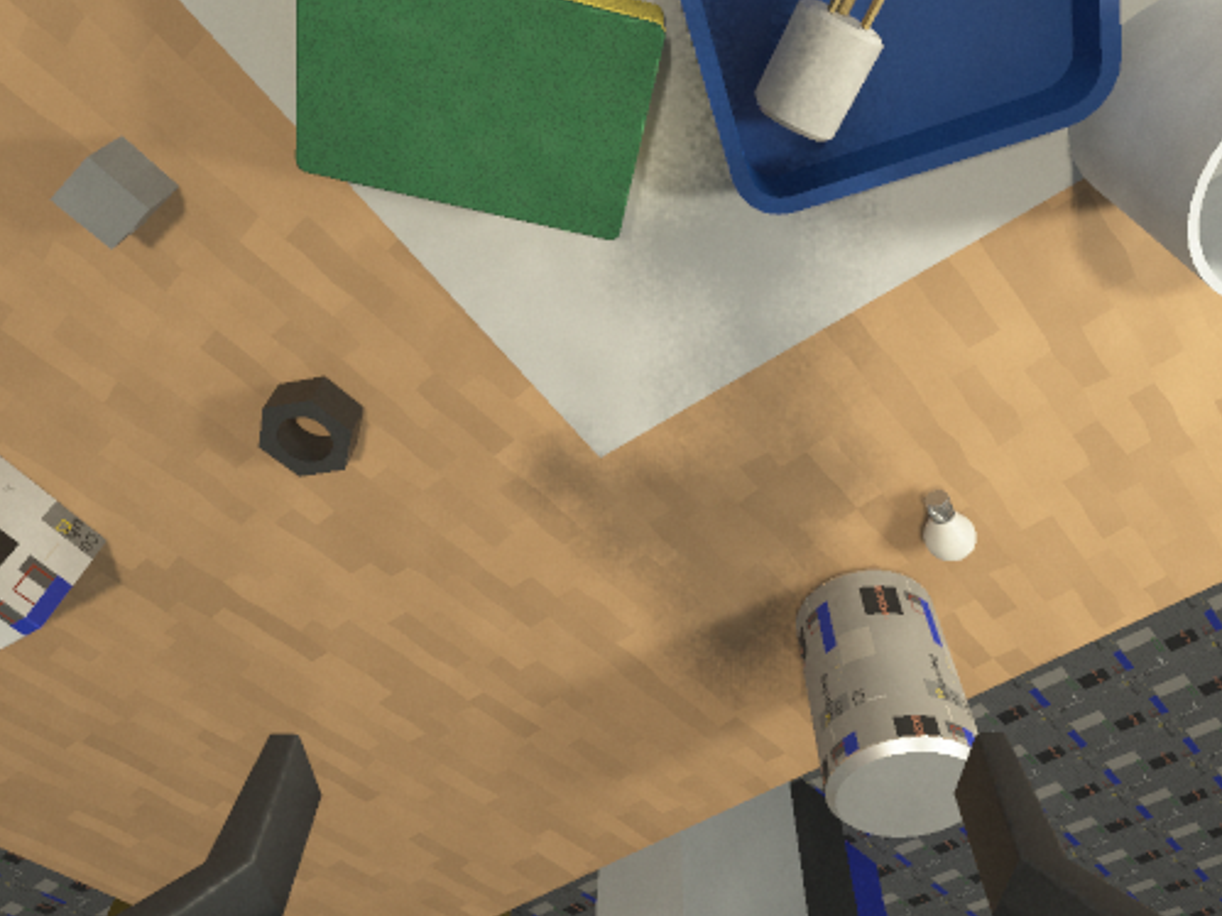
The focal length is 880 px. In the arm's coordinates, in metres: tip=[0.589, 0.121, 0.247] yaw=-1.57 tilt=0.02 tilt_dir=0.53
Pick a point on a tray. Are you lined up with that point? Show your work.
Tray: pixel (951, 23)
Where the gripper would land: (649, 172)
Error right in the picture ≈ 0.105 m
Error up in the picture ≈ 0.054 m
Picture right, in the arm's axes = (cos(yaw), sin(yaw)) = (cos(-1.57), sin(-1.57)) = (0.001, -1.000)
Picture up, in the arm's axes = (-sin(yaw), cos(yaw)) = (1.000, 0.001)
Move = error right · picture right + error up · picture up = 0.105 · (0.001, -1.000) + 0.054 · (1.000, 0.001) = (0.054, -0.105) m
Target = tip + move = (0.589, 0.121) + (0.054, -0.105) = (0.643, 0.016) m
Distance to move = √(0.054² + (-0.105)²) = 0.118 m
Lined up (within 0.02 m)? 0.118 ≥ 0.02, so no
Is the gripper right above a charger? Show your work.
Charger: pixel (821, 60)
Where the gripper would land: (649, 172)
Error right in the picture ≈ 0.055 m
Error up in the picture ≈ 0.049 m
Picture right, in the arm's axes = (cos(yaw), sin(yaw)) = (cos(-1.57), sin(-1.57)) = (0.001, -1.000)
Picture up, in the arm's axes = (-sin(yaw), cos(yaw)) = (1.000, 0.001)
Move = error right · picture right + error up · picture up = 0.055 · (0.001, -1.000) + 0.049 · (1.000, 0.001) = (0.049, -0.055) m
Target = tip + move = (0.589, 0.121) + (0.049, -0.055) = (0.638, 0.066) m
Distance to move = √(0.049² + (-0.055)²) = 0.074 m
Lined up (within 0.02 m)? 0.074 ≥ 0.02, so no
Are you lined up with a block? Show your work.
Block: pixel (113, 192)
Where the gripper would land: (649, 172)
Error right in the picture ≈ -0.196 m
Error up in the picture ≈ -0.001 m
Picture right, in the arm's axes = (cos(yaw), sin(yaw)) = (cos(-1.57), sin(-1.57)) = (0.001, -1.000)
Picture up, in the arm's axes = (-sin(yaw), cos(yaw)) = (1.000, 0.001)
Move = error right · picture right + error up · picture up = -0.196 · (0.001, -1.000) + (-0.001) · (1.000, 0.001) = (-0.001, 0.196) m
Target = tip + move = (0.589, 0.121) + (-0.001, 0.196) = (0.588, 0.317) m
Distance to move = √((-0.001)² + 0.196²) = 0.196 m
Lined up (within 0.02 m)? 0.196 ≥ 0.02, so no
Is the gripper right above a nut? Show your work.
Nut: pixel (299, 439)
Where the gripper would land: (649, 172)
Error right in the picture ≈ -0.161 m
Error up in the picture ≈ -0.124 m
Picture right, in the arm's axes = (cos(yaw), sin(yaw)) = (cos(-1.57), sin(-1.57)) = (0.001, -1.000)
Picture up, in the arm's axes = (-sin(yaw), cos(yaw)) = (1.000, 0.001)
Move = error right · picture right + error up · picture up = -0.161 · (0.001, -1.000) + (-0.124) · (1.000, 0.001) = (-0.124, 0.161) m
Target = tip + move = (0.589, 0.121) + (-0.124, 0.161) = (0.465, 0.282) m
Distance to move = √((-0.124)² + 0.161²) = 0.203 m
Lined up (within 0.02 m)? 0.203 ≥ 0.02, so no
